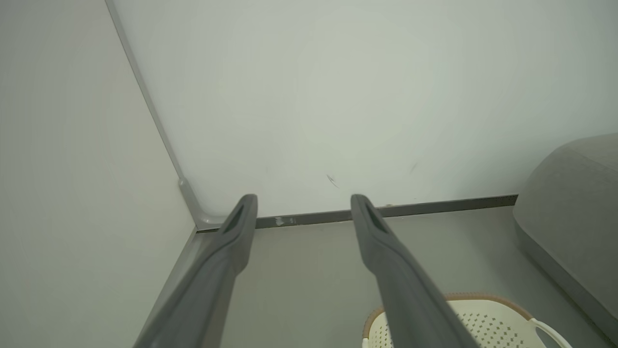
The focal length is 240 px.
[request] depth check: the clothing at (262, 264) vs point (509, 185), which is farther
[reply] I can't tell, because I don't see any clothing.
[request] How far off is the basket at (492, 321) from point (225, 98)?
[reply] 84.1cm
